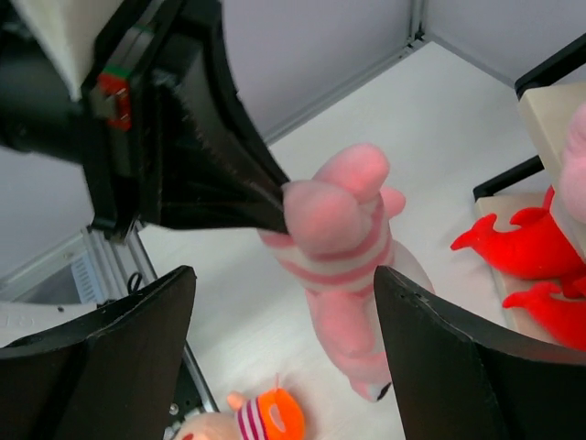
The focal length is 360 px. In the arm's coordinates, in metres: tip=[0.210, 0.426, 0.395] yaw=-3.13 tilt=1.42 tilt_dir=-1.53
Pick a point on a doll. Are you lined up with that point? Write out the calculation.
Doll: pixel (271, 416)
Going straight down, the gripper lands at: (311, 322)
Gap right in the image ~ -0.079 m
Gap up in the image ~ -0.038 m
Image right, in the arm's axes = (cos(yaw), sin(yaw)) = (cos(-3.13), sin(-3.13)) = (-1.000, -0.012)
Image up, in the arm's axes = (-sin(yaw), cos(yaw)) = (0.012, -1.000)
Move = gap right * image right + gap up * image up = -0.079 * (-1.000, -0.012) + (-0.038) * (0.012, -1.000) = (0.079, 0.039) m
Goal = tip + move = (0.210, 0.426) + (0.079, 0.039) = (0.289, 0.465) m
Length of the move = sqrt(0.079**2 + 0.039**2) = 0.088 m
Lined up (within 0.02 m)? 0.088 >= 0.02, so no
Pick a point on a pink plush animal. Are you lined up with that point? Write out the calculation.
Pink plush animal: pixel (339, 211)
Going straight down, the gripper lands at: (311, 322)
Gap right in the image ~ 0.024 m
Gap up in the image ~ 0.029 m
Image right, in the arm's axes = (cos(yaw), sin(yaw)) = (cos(-3.13), sin(-3.13)) = (-1.000, -0.012)
Image up, in the arm's axes = (-sin(yaw), cos(yaw)) = (0.012, -1.000)
Move = gap right * image right + gap up * image up = 0.024 * (-1.000, -0.012) + 0.029 * (0.012, -1.000) = (-0.024, -0.029) m
Goal = tip + move = (0.210, 0.426) + (-0.024, -0.029) = (0.186, 0.397) m
Length of the move = sqrt((-0.024)**2 + (-0.029)**2) = 0.038 m
Lined up (within 0.02 m)? 0.038 >= 0.02, so no
